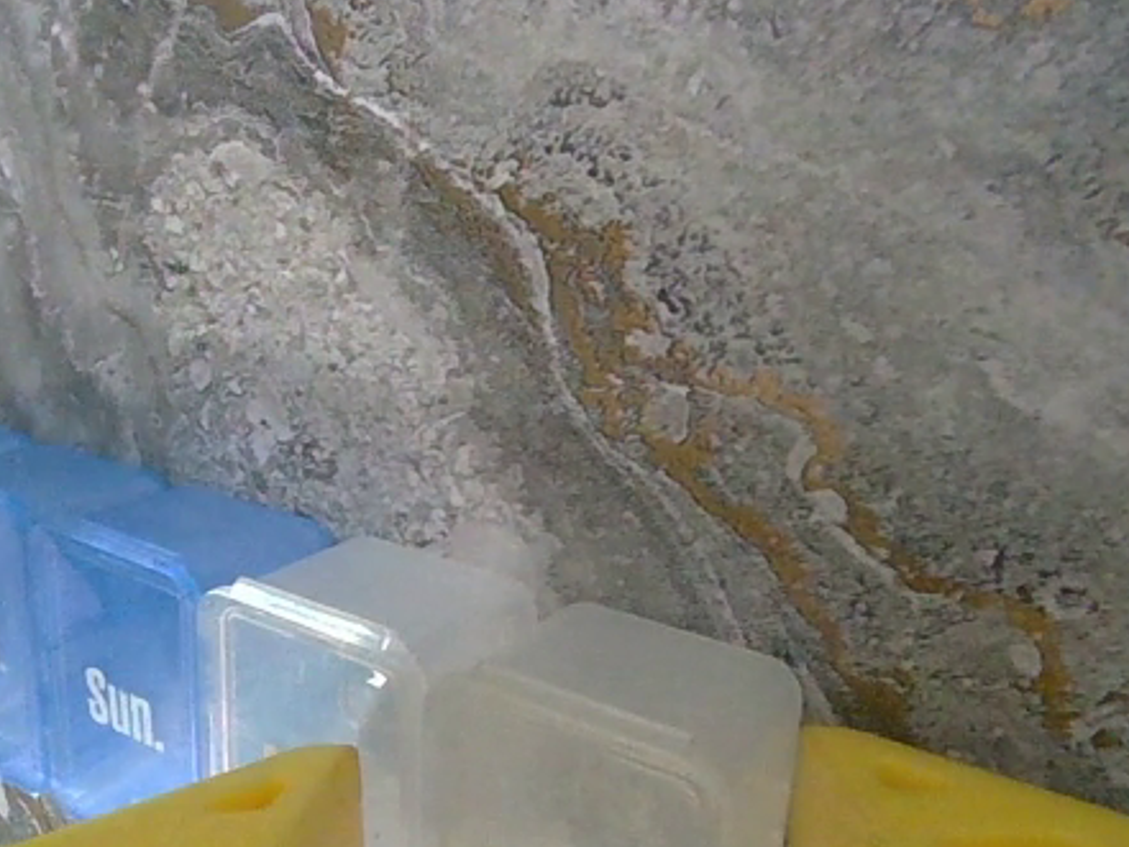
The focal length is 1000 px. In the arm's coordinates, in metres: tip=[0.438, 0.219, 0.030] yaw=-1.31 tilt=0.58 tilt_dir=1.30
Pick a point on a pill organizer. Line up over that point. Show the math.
Pill organizer: pixel (610, 761)
Going straight down, the gripper lands at: (578, 783)
Offset right in the image ≈ 0.007 m
Offset up in the image ≈ 0.008 m
Image right, in the arm's axes = (cos(yaw), sin(yaw)) = (cos(-1.31), sin(-1.31)) = (0.258, -0.966)
Image up, in the arm's axes = (-sin(yaw), cos(yaw)) = (0.966, 0.258)
Move = offset right * image right + offset up * image up = 0.007 * (0.258, -0.966) + 0.008 * (0.966, 0.258) = (0.010, -0.005) m
Target = tip + move = (0.438, 0.219) + (0.010, -0.005) = (0.448, 0.214) m
Length of the move = sqrt(0.010^2 + (-0.005)^2) = 0.011 m
Lined up to begin with (within 0.02 m)? 0.011 < 0.02, so yes
